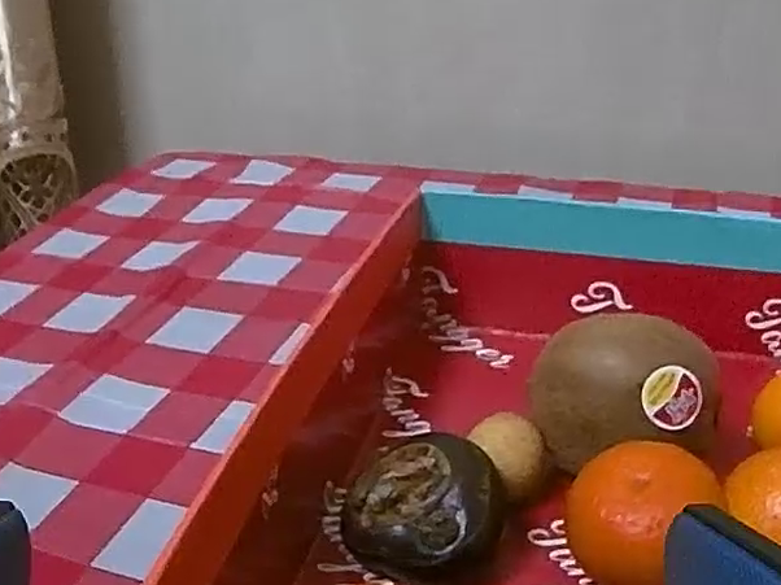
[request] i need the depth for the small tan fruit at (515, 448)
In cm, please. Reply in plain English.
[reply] About 27 cm.
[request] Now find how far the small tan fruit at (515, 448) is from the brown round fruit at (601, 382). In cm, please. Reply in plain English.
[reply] About 3 cm apart.
